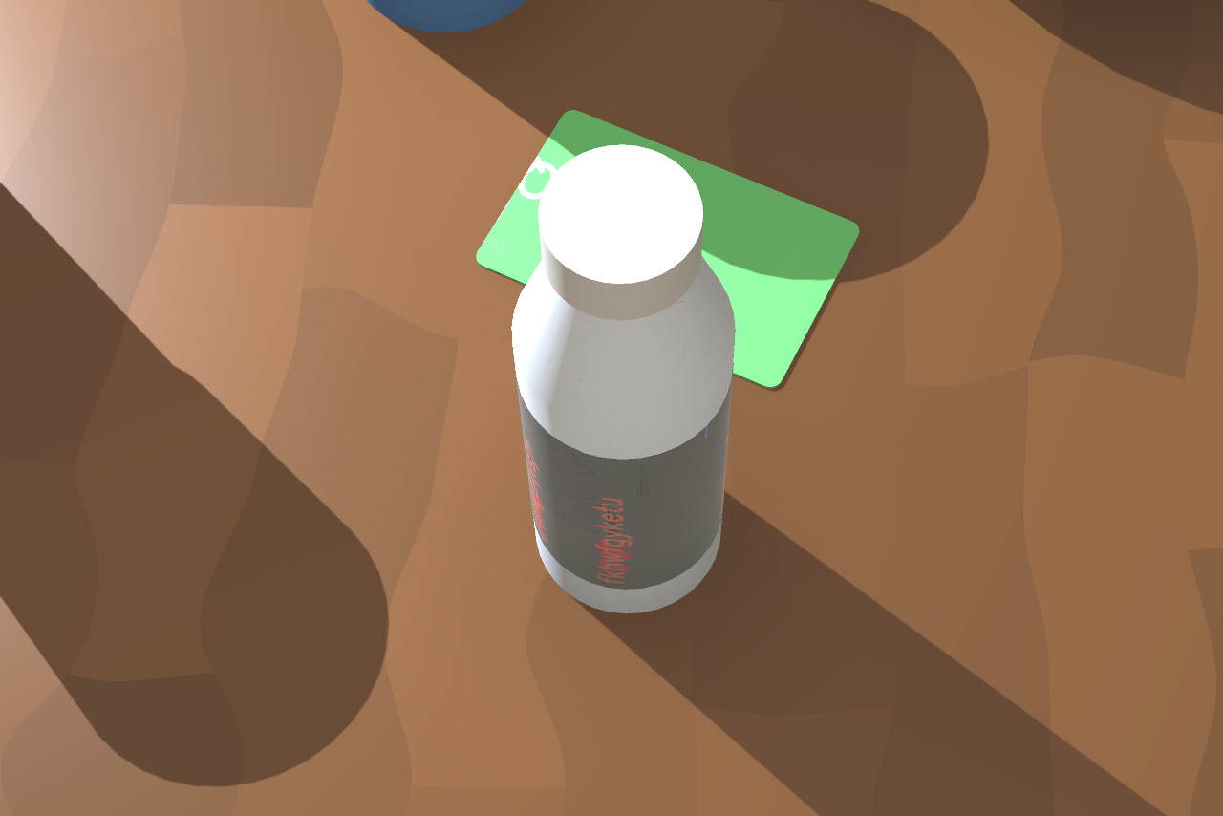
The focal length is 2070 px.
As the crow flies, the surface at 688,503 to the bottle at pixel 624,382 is 0.06 m.
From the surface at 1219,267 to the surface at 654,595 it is 0.17 m.
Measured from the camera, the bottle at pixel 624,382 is 0.39 m away.
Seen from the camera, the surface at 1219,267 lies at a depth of 0.53 m.
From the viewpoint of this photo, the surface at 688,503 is 0.44 m away.
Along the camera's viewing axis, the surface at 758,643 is 0.48 m out.
